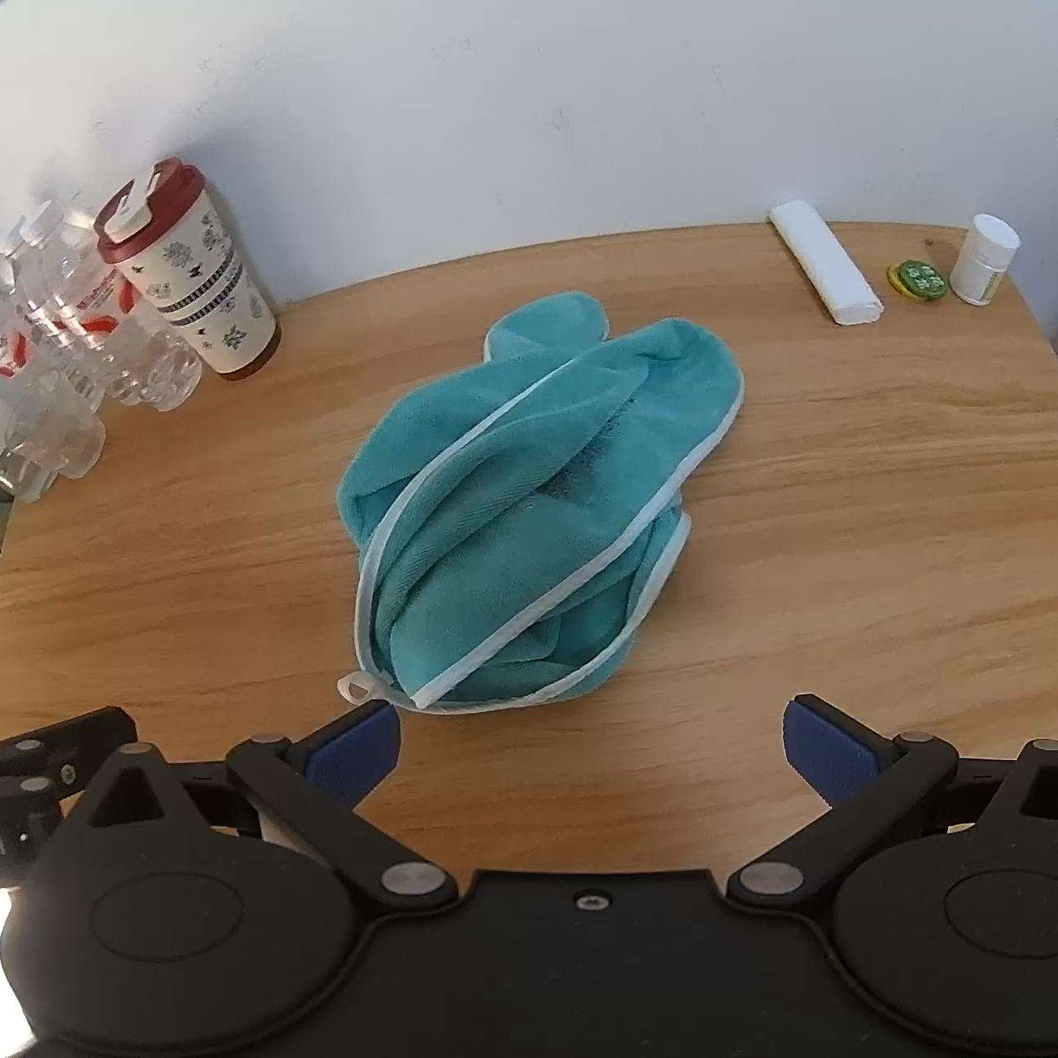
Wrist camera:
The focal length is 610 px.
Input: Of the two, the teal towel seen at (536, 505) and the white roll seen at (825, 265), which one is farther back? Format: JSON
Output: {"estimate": "white roll"}
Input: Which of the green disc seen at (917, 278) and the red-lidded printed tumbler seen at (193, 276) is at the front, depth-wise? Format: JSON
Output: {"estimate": "red-lidded printed tumbler"}
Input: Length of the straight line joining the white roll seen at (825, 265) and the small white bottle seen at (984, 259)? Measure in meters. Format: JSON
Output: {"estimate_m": 0.130}
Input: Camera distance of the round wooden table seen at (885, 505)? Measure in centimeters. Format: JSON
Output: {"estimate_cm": 32.9}
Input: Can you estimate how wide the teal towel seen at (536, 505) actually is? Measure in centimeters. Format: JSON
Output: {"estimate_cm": 16.6}
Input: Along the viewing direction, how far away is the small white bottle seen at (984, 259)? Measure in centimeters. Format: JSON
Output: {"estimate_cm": 34.0}
